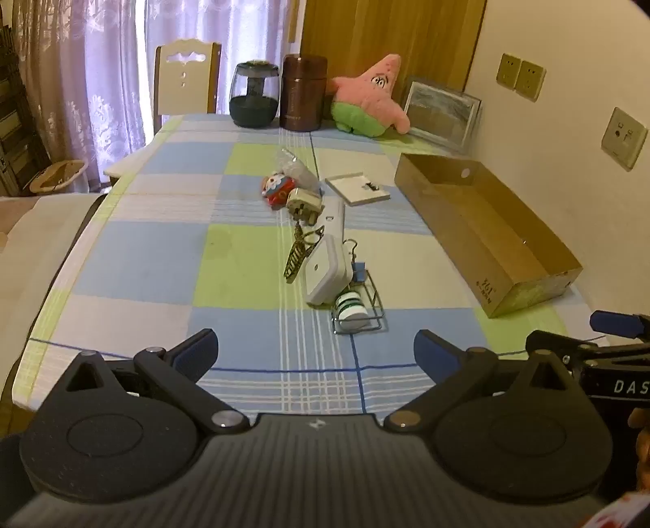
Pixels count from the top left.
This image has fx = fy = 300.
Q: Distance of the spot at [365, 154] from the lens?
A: Around 25.3in
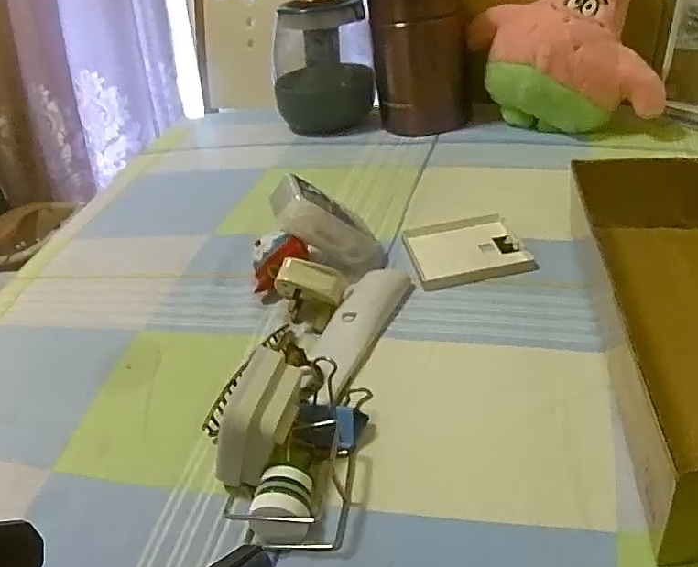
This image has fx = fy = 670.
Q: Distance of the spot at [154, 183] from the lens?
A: Around 30.3in
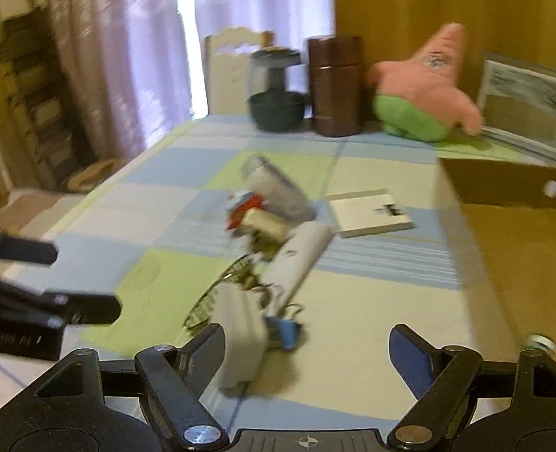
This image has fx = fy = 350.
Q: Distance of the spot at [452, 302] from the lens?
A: Around 11.5in
